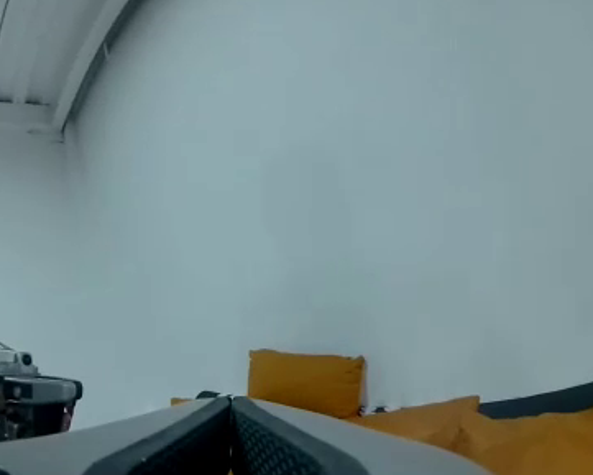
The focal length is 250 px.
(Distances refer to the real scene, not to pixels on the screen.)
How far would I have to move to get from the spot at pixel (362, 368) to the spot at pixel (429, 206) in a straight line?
39.7 cm
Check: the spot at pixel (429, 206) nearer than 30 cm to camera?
no
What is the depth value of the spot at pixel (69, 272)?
110.3 cm
